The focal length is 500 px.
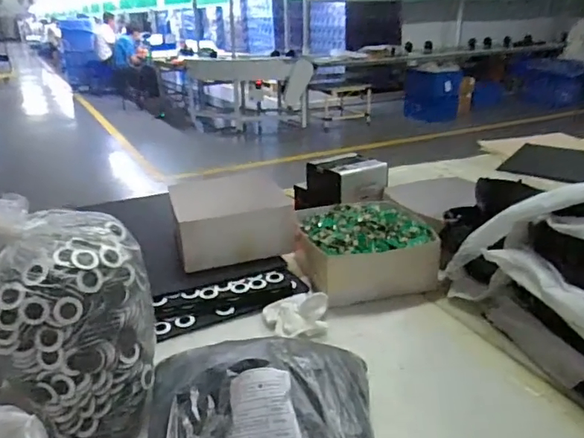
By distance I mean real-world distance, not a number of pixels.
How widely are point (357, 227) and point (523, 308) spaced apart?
27.7cm

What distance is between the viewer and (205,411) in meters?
0.485

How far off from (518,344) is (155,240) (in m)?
0.694

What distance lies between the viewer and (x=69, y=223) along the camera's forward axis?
0.555 meters

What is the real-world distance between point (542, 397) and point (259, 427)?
0.383 metres

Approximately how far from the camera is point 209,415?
481mm

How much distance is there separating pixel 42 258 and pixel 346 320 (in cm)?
44.2

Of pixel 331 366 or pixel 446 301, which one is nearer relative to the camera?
pixel 331 366

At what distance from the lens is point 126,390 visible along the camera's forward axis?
53.8 centimetres

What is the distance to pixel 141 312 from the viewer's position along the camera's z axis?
55.6cm

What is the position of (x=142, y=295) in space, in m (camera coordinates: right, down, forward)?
(-0.169, 0.086, 0.559)

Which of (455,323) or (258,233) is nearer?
(455,323)

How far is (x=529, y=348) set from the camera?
0.687 m

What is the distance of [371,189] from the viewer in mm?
1019

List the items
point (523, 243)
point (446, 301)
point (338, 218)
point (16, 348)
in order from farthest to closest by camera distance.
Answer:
point (338, 218) → point (446, 301) → point (523, 243) → point (16, 348)

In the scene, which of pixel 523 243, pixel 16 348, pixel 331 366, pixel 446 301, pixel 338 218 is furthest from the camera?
pixel 338 218

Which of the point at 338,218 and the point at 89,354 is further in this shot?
the point at 338,218

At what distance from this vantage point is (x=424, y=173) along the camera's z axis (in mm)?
1426

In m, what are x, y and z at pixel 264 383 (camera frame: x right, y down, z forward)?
(-0.026, 0.149, 0.453)

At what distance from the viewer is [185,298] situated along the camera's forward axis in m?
0.773

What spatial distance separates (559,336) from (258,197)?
0.591 meters

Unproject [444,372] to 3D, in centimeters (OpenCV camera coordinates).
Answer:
(20.5, 20.6, 67.6)

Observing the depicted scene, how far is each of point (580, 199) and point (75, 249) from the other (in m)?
0.592
